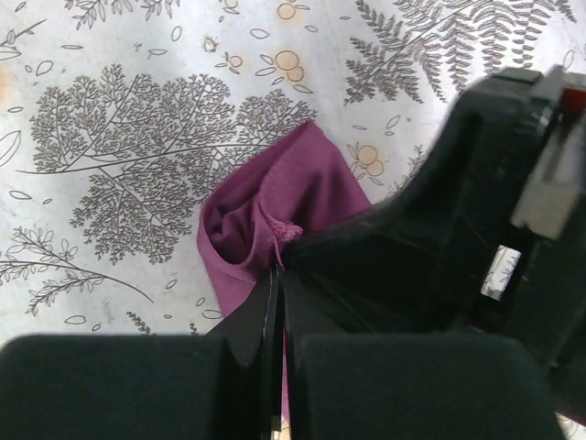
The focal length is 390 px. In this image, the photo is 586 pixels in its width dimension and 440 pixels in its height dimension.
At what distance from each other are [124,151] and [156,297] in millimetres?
67

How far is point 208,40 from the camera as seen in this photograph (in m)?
0.18

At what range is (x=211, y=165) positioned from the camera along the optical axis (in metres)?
0.18

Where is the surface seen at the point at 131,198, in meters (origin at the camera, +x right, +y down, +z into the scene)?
(-0.073, -0.010, 0.176)

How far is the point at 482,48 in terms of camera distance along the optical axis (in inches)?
8.17

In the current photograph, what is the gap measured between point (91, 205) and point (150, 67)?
0.07m

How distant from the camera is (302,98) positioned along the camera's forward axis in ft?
0.62

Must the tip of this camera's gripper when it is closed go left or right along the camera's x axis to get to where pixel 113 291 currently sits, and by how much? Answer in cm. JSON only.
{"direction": "left", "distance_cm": 7.6}

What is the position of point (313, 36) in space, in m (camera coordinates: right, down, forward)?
(0.010, -0.089, 0.192)

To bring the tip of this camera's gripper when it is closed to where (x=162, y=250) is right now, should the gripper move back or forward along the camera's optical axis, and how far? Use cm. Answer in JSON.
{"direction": "forward", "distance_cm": 2.8}

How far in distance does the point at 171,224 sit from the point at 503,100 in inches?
5.51

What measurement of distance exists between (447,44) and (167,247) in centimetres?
17.3

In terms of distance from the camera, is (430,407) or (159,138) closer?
(430,407)

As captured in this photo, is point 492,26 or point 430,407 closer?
point 430,407

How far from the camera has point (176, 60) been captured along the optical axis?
0.592ft

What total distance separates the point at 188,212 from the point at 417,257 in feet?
0.36

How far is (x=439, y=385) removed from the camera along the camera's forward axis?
1.24 inches

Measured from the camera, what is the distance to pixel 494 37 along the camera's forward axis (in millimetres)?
209

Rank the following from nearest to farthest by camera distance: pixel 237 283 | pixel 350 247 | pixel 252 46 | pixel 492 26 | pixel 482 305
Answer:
pixel 482 305 < pixel 350 247 < pixel 237 283 < pixel 252 46 < pixel 492 26

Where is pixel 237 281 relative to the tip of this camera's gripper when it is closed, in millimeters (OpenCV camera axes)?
(-19, 5, 14)

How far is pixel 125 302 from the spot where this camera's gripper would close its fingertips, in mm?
77

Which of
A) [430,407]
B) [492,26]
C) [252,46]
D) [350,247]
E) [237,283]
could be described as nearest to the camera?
[430,407]

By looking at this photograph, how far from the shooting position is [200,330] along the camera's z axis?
17.9cm

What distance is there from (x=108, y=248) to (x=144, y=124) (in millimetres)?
58

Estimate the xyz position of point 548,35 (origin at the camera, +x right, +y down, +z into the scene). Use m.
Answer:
(0.139, -0.100, 0.215)

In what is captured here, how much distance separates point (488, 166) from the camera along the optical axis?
3.46 inches
